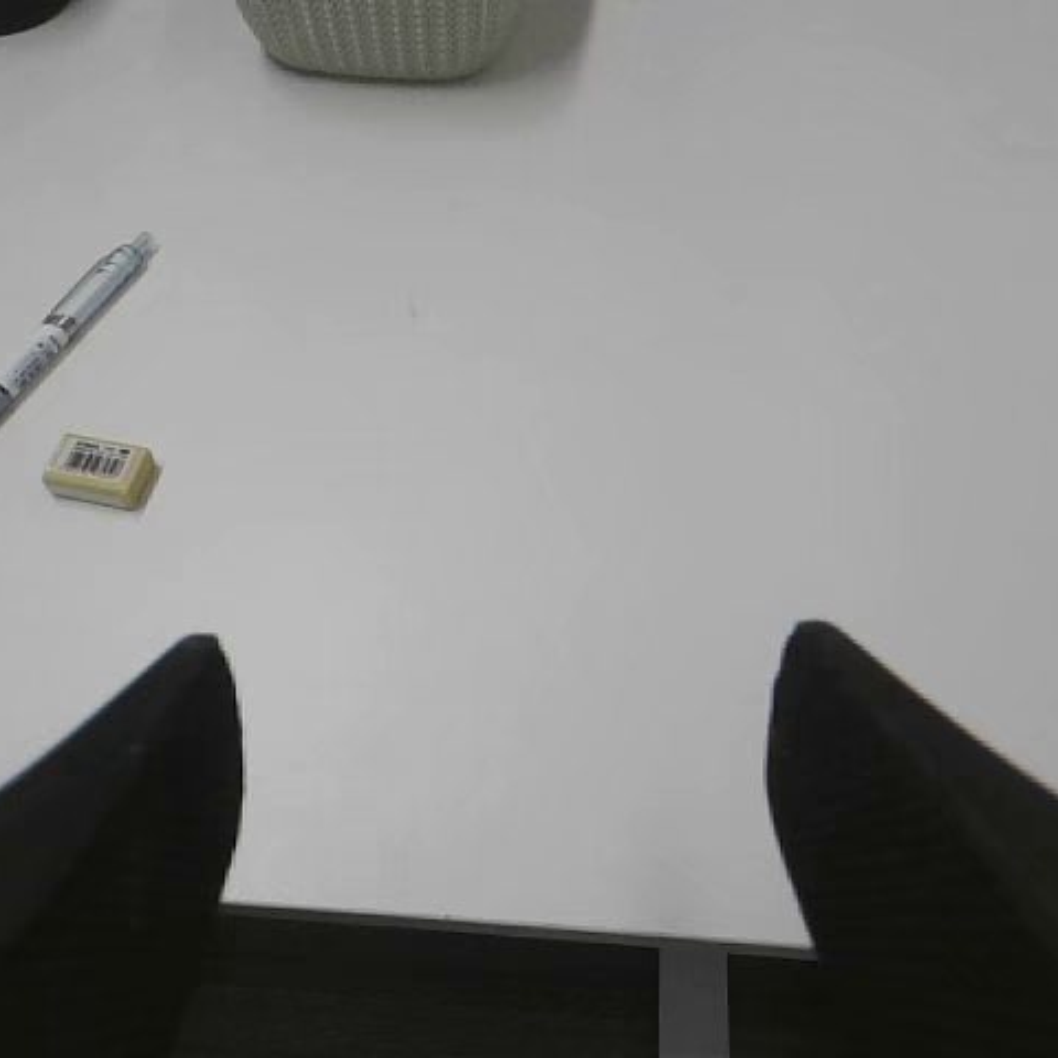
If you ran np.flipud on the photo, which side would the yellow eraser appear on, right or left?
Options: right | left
left
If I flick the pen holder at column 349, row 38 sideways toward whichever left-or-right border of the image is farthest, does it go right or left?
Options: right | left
right
